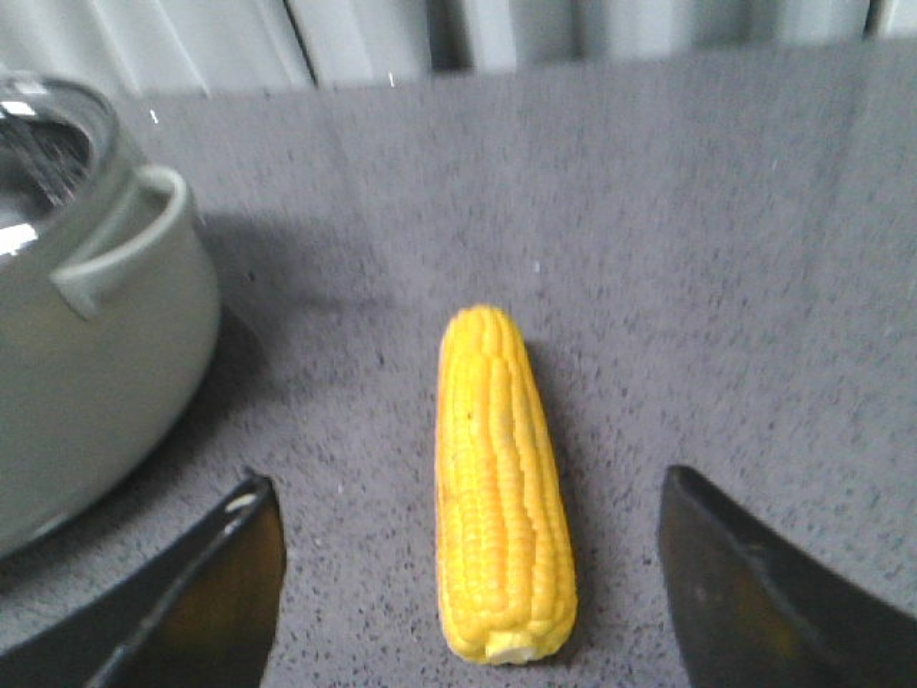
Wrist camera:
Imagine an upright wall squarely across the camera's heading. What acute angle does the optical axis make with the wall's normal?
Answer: Approx. 46 degrees.
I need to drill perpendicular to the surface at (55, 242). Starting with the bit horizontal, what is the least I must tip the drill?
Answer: Approx. 19 degrees.
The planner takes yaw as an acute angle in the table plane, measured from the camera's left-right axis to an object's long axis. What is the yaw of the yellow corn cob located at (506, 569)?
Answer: Approx. 89 degrees.
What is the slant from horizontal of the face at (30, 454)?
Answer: Approx. 90 degrees.
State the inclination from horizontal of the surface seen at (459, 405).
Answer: Approx. 27 degrees.
